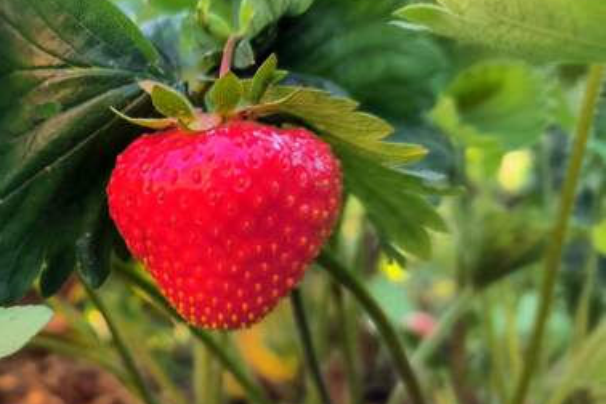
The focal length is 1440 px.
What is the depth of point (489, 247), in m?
0.320
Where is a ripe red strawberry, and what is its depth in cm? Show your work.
Position in the image: (226, 215)
Opposite edges: (117, 226), (340, 201)
Size in the image = sqrt((340 - 117)^2 + (226 - 201)^2) = 224 px
Actual size: about 3.5 cm
Depth = focal length * actual size / size in the image = 1440 * 3.5 / 224 = 22.5 cm
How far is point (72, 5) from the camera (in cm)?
23.1
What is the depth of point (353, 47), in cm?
25.6
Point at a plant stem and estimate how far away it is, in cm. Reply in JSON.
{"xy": [550, 263], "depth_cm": 27.7}
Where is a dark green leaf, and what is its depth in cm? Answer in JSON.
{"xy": [363, 36], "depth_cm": 25.5}
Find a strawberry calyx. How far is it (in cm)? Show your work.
Position in the image: (217, 101)
Opposite edges: (121, 117), (290, 95)
Size in the image = sqrt((290 - 121)^2 + (117 - 95)^2) = 170 px
Actual size: about 2.7 cm
Depth = focal length * actual size / size in the image = 1440 * 2.7 / 170 = 22.9 cm
